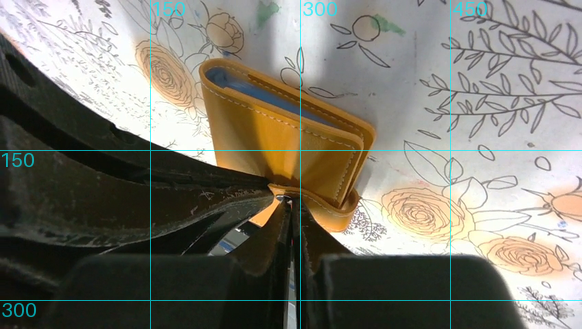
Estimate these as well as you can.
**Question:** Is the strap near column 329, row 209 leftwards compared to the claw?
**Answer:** Nope.

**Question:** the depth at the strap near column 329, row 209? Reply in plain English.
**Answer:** The strap near column 329, row 209 sits 5.5 inches from the camera.

